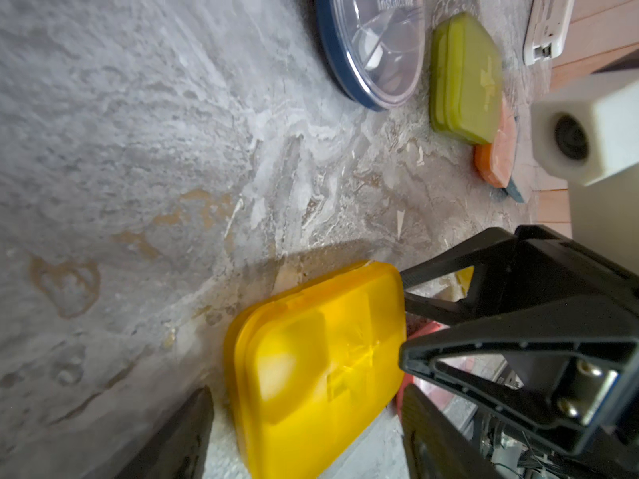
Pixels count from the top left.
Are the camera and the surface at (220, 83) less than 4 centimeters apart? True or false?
false
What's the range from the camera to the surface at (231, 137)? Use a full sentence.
In camera coordinates, the surface at (231, 137) has a depth of 9.3 centimeters.
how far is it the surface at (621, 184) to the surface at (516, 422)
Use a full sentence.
The direct distance between the surface at (621, 184) and the surface at (516, 422) works out to 9.4 centimeters.
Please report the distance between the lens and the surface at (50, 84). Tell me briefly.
The surface at (50, 84) is at a depth of 6.0 centimeters.
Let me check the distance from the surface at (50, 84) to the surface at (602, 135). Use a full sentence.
Taking depth into account, the surface at (50, 84) and the surface at (602, 135) are 15.6 centimeters apart.
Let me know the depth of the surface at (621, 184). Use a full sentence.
From the lens, the surface at (621, 184) is about 9.7 centimeters away.
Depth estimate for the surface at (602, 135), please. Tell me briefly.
The depth of the surface at (602, 135) is 9.1 centimeters.
